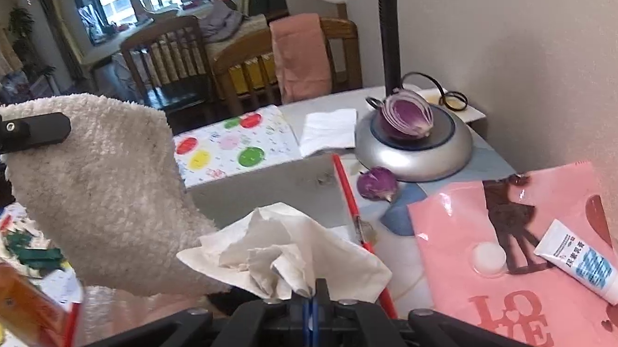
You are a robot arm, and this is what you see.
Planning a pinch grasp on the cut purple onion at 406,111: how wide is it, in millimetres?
71 millimetres
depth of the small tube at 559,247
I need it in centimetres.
30.8 centimetres
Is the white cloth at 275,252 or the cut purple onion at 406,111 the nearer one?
the white cloth
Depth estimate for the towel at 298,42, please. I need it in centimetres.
94.8 centimetres
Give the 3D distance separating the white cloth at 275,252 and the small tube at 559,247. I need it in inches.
13.2 inches
